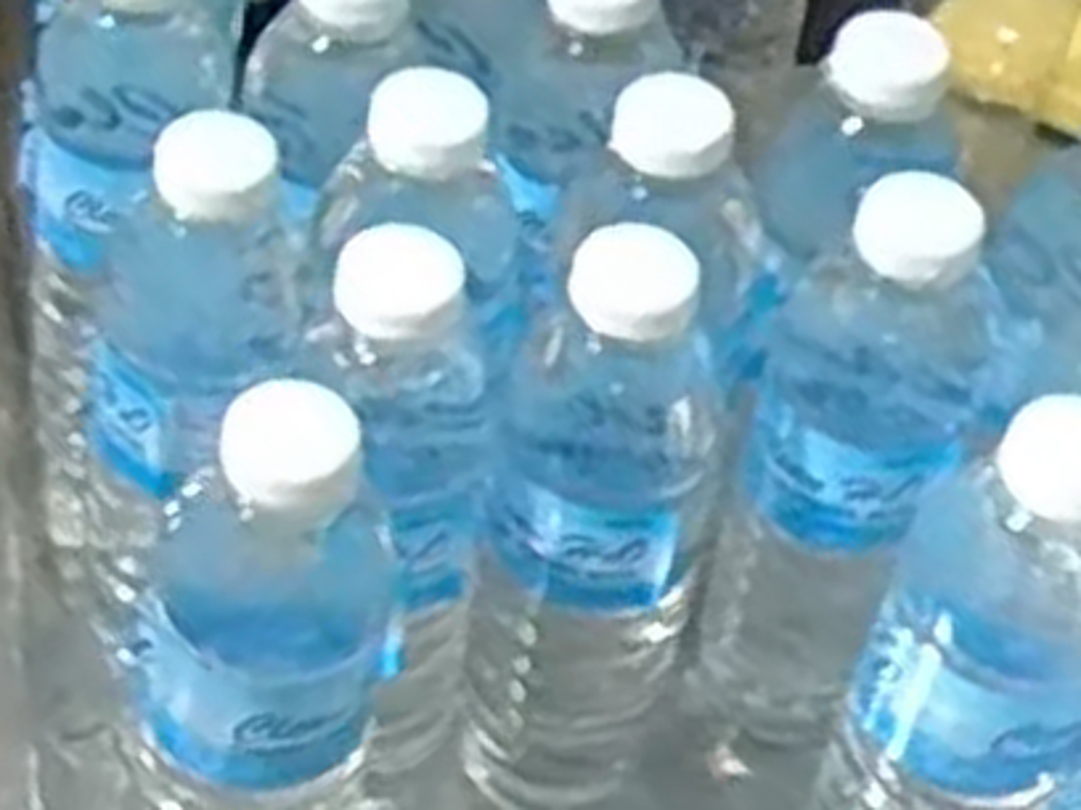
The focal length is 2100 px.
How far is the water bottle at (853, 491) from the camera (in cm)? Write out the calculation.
Opposite edges: (959, 183), (732, 755)
True size ≈ 17.8 cm
Apparent size = √((959 − 732)² + (755 − 183)²) = 615 px
Distance = focal length × true size ÷ apparent size = 2100 × 17.8 ÷ 615 = 60.8 cm
